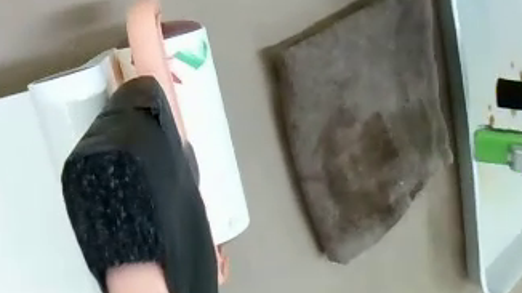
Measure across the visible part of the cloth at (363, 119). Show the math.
Physical size: about 16.5 cm
Edges: (348, 9), (380, 238)
Apparent size = sqrt((380 - 348)^2 + (238 - 9)^2) = 231 px
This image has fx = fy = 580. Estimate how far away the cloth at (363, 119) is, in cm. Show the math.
Depth = focal length * physical size / apparent size = 580 * 16.5 / 231 = 41.4 cm
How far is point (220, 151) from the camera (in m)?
0.270
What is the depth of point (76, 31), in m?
0.272
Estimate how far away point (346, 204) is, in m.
0.399
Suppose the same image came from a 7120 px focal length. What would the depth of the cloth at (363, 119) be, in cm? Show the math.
Depth = focal length * physical size / apparent size = 7120 * 16.5 / 231 = 508.6 cm
